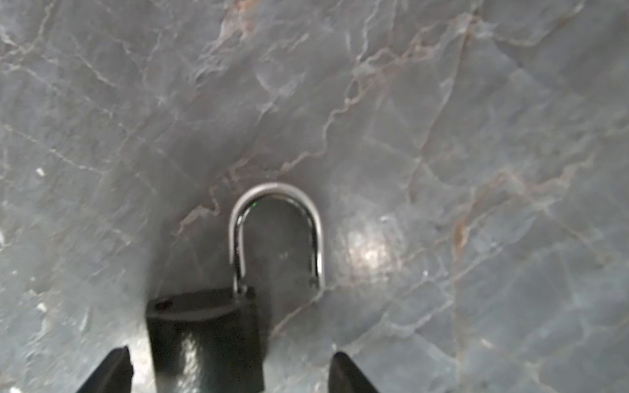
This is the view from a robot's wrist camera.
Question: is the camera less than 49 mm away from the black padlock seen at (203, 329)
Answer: No.

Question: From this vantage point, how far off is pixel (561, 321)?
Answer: About 123 mm.

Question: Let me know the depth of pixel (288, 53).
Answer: About 90 mm.

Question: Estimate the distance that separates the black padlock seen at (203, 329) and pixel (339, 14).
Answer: About 86 mm.

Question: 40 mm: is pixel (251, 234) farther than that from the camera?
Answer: Yes.

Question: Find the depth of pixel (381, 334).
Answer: About 115 mm.

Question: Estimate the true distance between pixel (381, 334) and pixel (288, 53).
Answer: About 83 mm.

